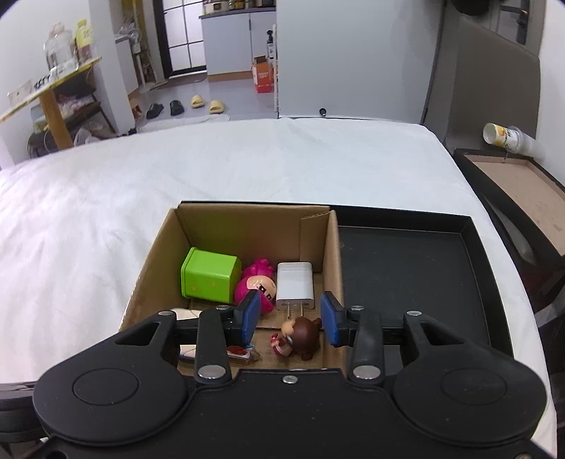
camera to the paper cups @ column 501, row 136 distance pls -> roughly 477 mm
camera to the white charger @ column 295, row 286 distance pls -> roughly 234 mm
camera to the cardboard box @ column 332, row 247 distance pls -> roughly 189 mm
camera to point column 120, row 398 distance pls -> roughly 40 mm
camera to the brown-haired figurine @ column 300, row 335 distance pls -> roughly 192 mm
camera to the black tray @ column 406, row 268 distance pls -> roughly 275 mm
